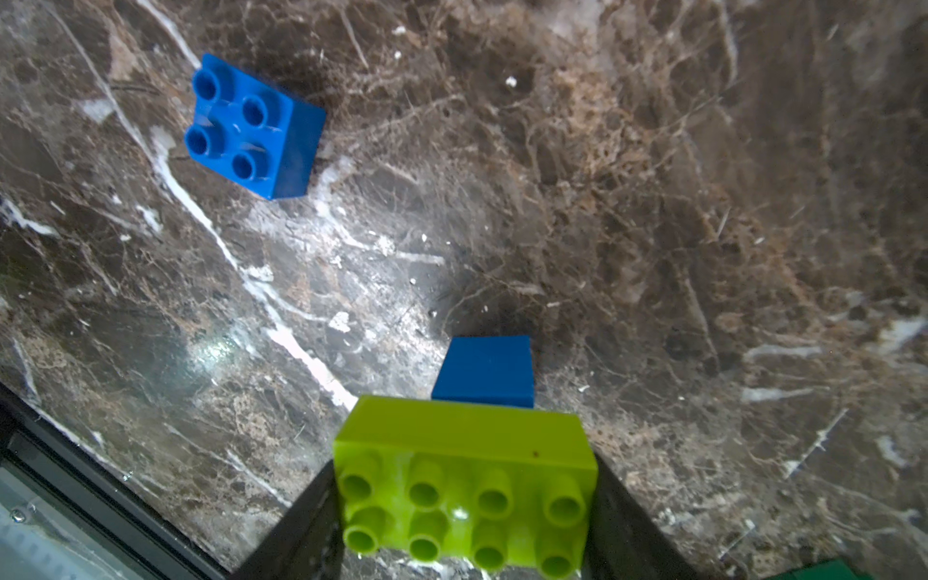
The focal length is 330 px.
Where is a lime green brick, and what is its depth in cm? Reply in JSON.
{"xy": [465, 480], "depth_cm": 7.8}
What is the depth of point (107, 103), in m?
0.130
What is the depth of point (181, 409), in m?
0.173
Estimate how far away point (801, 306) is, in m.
0.113
